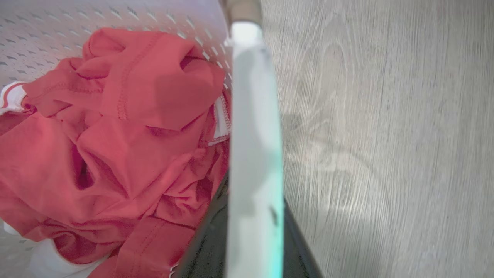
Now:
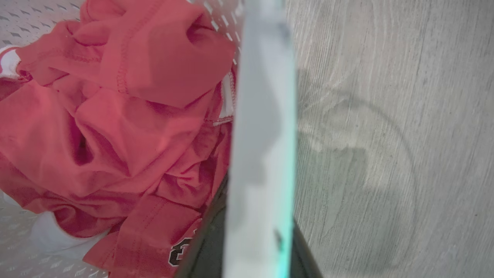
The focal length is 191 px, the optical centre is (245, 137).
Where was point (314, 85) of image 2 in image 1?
[301, 111]
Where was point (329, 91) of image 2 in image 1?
[313, 116]
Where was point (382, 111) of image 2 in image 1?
[356, 131]
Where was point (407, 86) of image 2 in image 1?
[374, 111]
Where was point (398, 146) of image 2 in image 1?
[372, 158]
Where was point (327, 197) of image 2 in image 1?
[317, 201]
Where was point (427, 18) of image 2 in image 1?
[385, 61]
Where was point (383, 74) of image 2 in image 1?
[354, 103]
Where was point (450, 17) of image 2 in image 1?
[403, 59]
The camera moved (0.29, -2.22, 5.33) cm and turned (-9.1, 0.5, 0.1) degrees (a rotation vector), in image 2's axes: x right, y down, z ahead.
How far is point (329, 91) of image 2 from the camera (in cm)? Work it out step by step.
Same point in image 1: (313, 116)
Lens distortion: small
Corrected for the turn = (313, 116) rotated by (9.1, -0.5, -0.1) degrees = (313, 84)
Parallax in x = 313 − 329 = -16 px
Pixels from centre = 313 − 245 = 68 px
Depth = (focal length × move right − pixels from centre × move ahead) / parallax = (191 × 0.29 − 68 × 5.33) / (-16) = (55.39 − 362.44) / (-16) = -307.05 / (-16) = 19.2 cm
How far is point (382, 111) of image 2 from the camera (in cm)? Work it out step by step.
Same point in image 1: (356, 131)
Lens distortion: small
Corrected for the turn = (356, 131) rotated by (9.1, -0.5, -0.1) degrees = (356, 100)
Parallax in x = 356 − 382 = -26 px
Pixels from centre = 356 − 245 = 111 px
Depth = (focal length × move right − pixels from centre × move ahead) / parallax = (191 × 0.29 − 111 × 5.33) / (-26) = (55.39 − 591.63) / (-26) = -536.24 / (-26) = 20.6 cm
